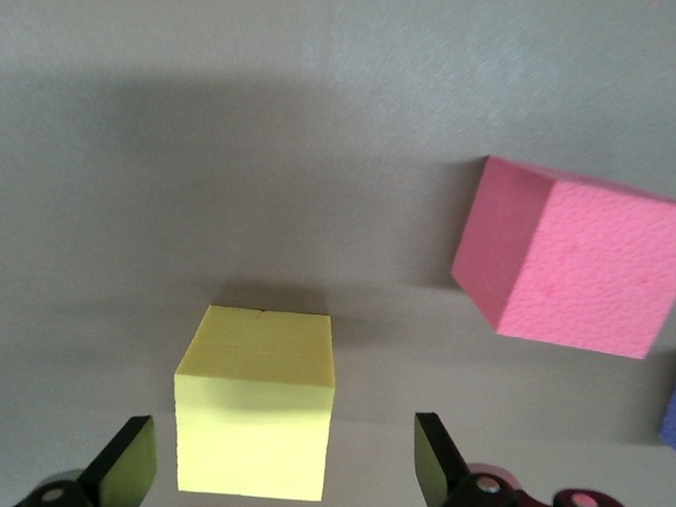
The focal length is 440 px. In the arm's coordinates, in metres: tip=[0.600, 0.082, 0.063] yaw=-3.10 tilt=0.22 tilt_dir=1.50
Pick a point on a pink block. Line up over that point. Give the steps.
Pink block: pixel (567, 258)
Where the gripper would land: (287, 407)
Error right in the picture: about 0.100 m
Error up in the picture: about 0.060 m
Picture right, in the arm's axes = (cos(yaw), sin(yaw)) = (cos(-3.10), sin(-3.10)) = (-0.999, -0.042)
Picture up, in the arm's axes = (-sin(yaw), cos(yaw)) = (0.042, -0.999)
Move = error right * picture right + error up * picture up = 0.100 * (-0.999, -0.042) + 0.060 * (0.042, -0.999) = (-0.097, -0.064) m
New position = tip + move = (0.600, 0.082) + (-0.097, -0.064) = (0.503, 0.018) m
Distance to move = sqrt((-0.097)^2 + (-0.064)^2) = 0.116 m
Lined up to begin with (within 0.02 m)? 0.116 >= 0.02, so no
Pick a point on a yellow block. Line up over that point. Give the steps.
Yellow block: pixel (255, 402)
Where the gripper would land: (287, 407)
Error right in the picture: about -0.012 m
Error up in the picture: about 0.001 m
Picture right, in the arm's axes = (cos(yaw), sin(yaw)) = (cos(-3.10), sin(-3.10)) = (-0.999, -0.042)
Picture up, in the arm's axes = (-sin(yaw), cos(yaw)) = (0.042, -0.999)
Move = error right * picture right + error up * picture up = -0.012 * (-0.999, -0.042) + 0.001 * (0.042, -0.999) = (0.012, 0.000) m
New position = tip + move = (0.600, 0.082) + (0.012, 0.000) = (0.612, 0.082) m
Distance to move = sqrt(0.012^2 + 0.000^2) = 0.012 m
Lined up to begin with (within 0.02 m)? 0.012 < 0.02, so yes
